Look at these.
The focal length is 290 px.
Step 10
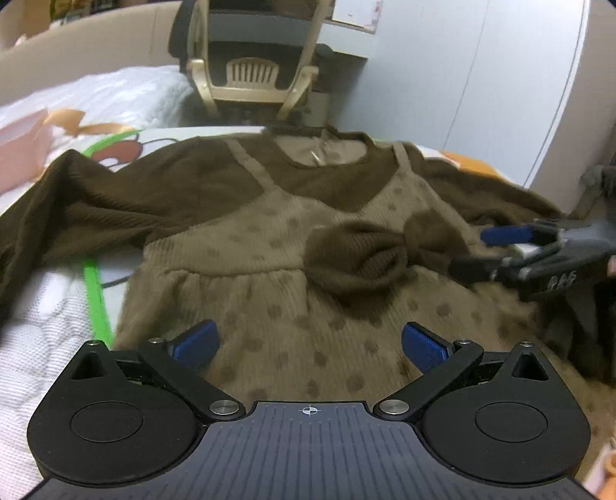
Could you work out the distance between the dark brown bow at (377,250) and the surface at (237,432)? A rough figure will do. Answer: 15 centimeters.
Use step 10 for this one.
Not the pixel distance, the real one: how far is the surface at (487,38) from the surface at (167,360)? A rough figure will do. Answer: 110 centimeters.
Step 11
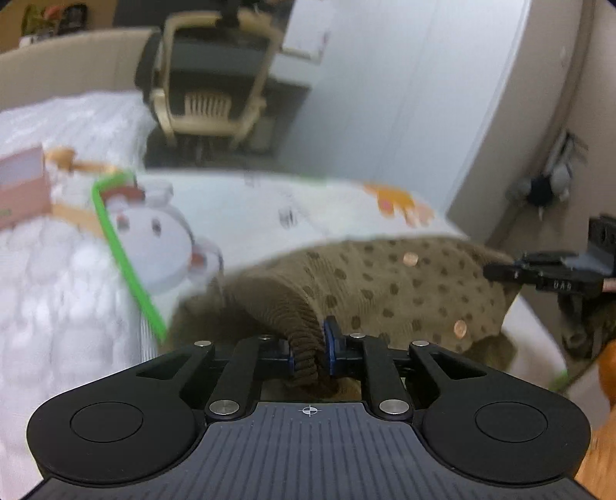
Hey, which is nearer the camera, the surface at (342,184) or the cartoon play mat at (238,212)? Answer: The cartoon play mat at (238,212).
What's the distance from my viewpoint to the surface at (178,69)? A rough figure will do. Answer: 87 centimeters.
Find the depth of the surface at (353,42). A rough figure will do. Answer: 115 centimeters.
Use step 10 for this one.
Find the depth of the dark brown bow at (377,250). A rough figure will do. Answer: 18 centimeters.
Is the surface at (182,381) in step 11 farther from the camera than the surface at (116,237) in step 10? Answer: No.
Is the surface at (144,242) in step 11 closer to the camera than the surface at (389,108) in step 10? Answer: Yes.
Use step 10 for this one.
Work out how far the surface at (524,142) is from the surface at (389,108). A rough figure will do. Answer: 75 centimeters.
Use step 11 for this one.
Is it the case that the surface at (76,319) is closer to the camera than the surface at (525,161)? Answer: Yes.
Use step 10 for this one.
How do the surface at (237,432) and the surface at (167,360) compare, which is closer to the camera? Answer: The surface at (237,432).
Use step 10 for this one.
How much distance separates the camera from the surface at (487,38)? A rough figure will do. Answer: 60 centimeters.
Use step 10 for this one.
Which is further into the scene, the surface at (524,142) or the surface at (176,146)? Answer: The surface at (524,142).
